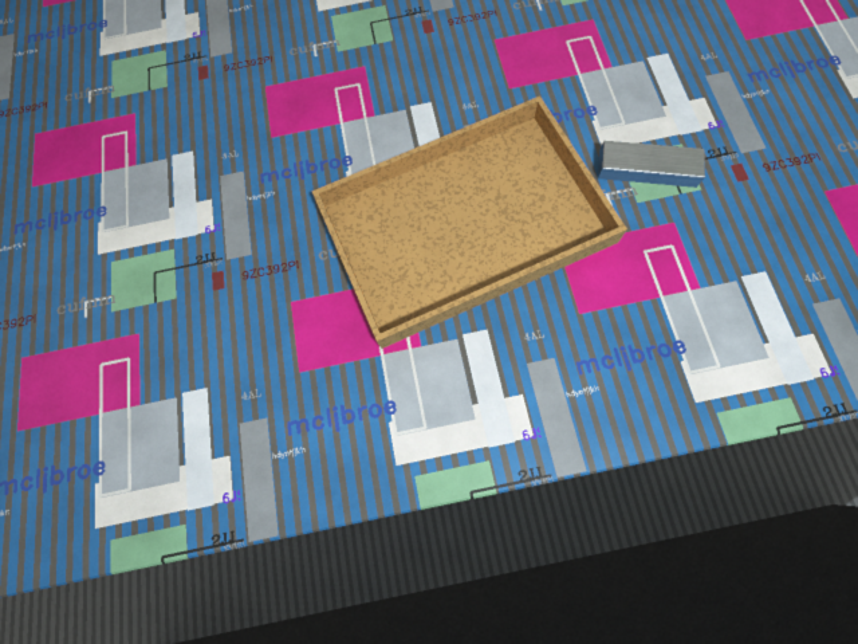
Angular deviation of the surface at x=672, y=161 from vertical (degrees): 90
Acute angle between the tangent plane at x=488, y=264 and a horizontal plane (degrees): 0
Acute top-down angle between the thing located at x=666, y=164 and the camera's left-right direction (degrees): 8
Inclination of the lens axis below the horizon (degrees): 72
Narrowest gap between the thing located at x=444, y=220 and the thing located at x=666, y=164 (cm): 1.9
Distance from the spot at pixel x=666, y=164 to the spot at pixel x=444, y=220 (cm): 23.8
